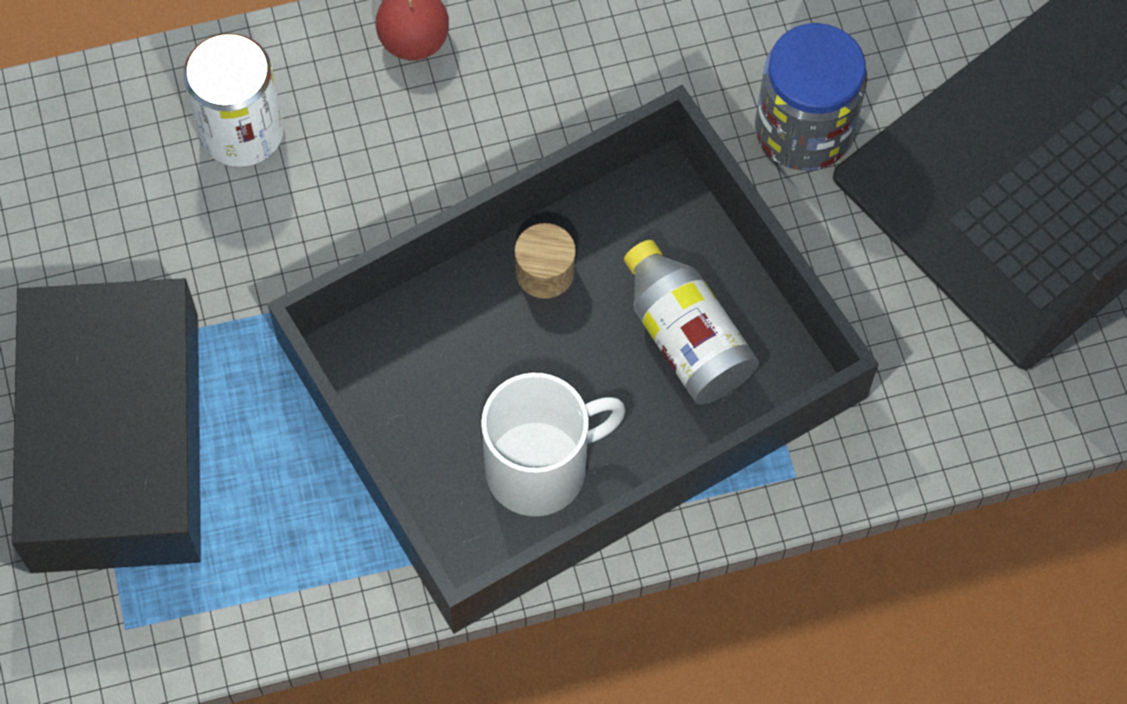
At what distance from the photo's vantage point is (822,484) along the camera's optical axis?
78.06 inches

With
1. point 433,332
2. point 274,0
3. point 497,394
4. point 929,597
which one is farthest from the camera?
point 274,0

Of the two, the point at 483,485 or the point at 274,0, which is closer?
the point at 483,485

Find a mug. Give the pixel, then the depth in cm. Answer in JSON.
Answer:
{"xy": [540, 439], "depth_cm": 198.8}

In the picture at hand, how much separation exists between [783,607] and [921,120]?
0.758 metres

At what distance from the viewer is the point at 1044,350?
1976 millimetres

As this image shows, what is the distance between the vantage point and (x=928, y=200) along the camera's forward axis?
207.2 centimetres

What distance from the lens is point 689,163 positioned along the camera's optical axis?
2.093m

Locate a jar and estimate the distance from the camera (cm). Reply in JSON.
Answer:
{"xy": [811, 97], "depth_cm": 199.2}

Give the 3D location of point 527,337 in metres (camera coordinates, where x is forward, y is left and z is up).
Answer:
(2.028, 0.030, 0.012)

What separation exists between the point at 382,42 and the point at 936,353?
552 millimetres

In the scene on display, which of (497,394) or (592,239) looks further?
(592,239)

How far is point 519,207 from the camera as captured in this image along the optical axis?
204.5 centimetres

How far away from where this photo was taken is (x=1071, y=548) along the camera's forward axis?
2.707m

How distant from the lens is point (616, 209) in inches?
81.70

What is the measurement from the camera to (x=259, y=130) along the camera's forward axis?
2.042 meters

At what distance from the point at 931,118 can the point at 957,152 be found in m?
0.039

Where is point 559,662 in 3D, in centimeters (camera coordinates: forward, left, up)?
(265.1, 0.4, -34.3)

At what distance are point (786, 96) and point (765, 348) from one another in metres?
0.213
